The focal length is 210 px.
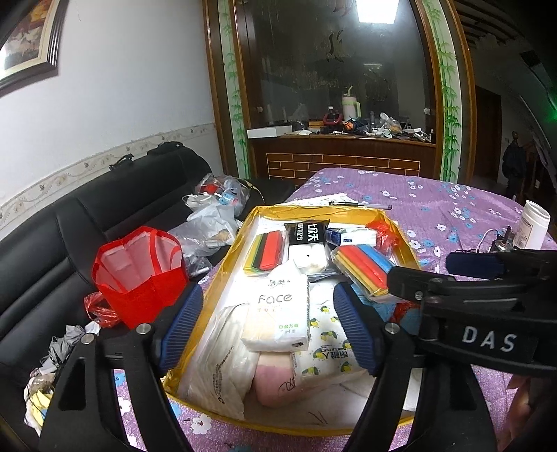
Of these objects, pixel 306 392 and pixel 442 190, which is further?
pixel 442 190

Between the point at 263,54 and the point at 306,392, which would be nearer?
the point at 306,392

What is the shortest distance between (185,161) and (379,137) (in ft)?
3.75

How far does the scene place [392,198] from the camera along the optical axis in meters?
0.47

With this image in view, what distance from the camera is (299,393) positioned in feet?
0.41

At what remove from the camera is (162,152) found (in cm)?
114.3

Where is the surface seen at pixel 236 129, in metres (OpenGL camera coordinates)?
(-0.235, 0.759, -1.527)

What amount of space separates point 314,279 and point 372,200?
326 mm

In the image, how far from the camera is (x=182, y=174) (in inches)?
46.45

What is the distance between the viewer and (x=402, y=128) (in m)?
1.01

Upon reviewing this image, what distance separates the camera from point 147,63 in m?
0.94

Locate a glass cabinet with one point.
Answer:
(341, 70)

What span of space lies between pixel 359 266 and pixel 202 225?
82.1cm

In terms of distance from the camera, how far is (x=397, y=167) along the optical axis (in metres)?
1.03

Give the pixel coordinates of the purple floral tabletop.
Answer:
(453,209)

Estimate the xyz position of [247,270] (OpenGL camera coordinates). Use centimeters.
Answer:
(-2.5, -5.4, -26.9)

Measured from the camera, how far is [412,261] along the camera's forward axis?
219 mm

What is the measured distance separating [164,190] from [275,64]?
1.13 m
